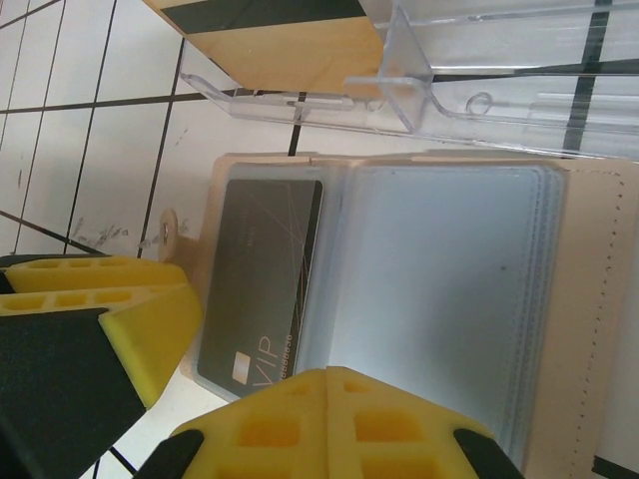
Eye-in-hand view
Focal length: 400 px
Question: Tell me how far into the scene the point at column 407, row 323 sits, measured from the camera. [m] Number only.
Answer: 0.122

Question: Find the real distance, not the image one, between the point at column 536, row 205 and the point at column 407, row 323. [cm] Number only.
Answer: 5.0

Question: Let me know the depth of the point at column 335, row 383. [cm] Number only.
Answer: 8.0

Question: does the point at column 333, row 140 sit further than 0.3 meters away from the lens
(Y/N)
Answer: N.

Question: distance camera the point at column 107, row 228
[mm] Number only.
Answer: 250

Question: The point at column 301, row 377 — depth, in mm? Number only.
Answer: 83

